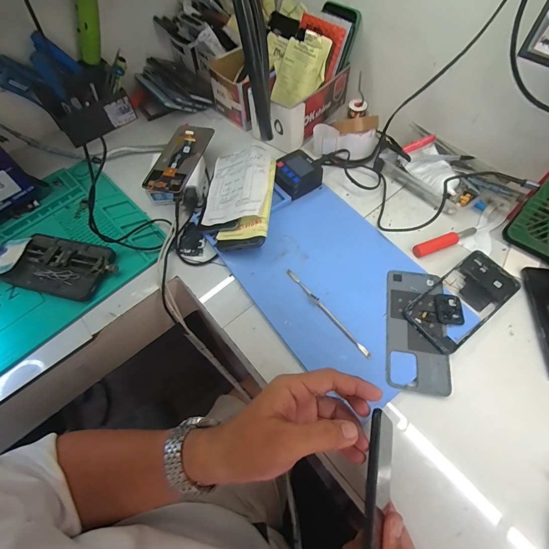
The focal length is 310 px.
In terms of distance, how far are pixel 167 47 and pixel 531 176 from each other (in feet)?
2.449

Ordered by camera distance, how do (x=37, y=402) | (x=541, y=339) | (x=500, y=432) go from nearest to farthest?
(x=500, y=432), (x=541, y=339), (x=37, y=402)

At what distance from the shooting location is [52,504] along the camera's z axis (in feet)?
0.956

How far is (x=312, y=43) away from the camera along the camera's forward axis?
0.496 m

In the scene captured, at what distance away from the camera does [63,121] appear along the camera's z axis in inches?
23.05

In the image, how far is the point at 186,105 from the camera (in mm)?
635

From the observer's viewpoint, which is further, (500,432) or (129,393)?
(129,393)

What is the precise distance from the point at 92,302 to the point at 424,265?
47.7 centimetres

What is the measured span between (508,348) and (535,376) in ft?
0.127

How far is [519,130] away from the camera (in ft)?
1.468

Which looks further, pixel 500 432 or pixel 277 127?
pixel 277 127

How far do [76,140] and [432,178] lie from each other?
2.172 ft

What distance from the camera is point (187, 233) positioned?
0.497m

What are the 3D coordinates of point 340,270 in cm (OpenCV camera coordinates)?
(9.7, -0.6, 45.5)

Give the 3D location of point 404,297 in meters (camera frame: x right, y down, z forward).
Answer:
(0.176, 0.031, 0.421)

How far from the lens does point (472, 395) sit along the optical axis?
35.9cm

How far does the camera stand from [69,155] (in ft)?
1.971

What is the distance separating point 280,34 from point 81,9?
13.61 inches

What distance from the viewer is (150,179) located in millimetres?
518

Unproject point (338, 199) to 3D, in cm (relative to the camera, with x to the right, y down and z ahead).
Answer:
(10.7, -12.5, 52.2)

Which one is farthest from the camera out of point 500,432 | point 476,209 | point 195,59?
point 195,59

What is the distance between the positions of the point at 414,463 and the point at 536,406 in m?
0.161

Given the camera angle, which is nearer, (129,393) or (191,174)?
(191,174)
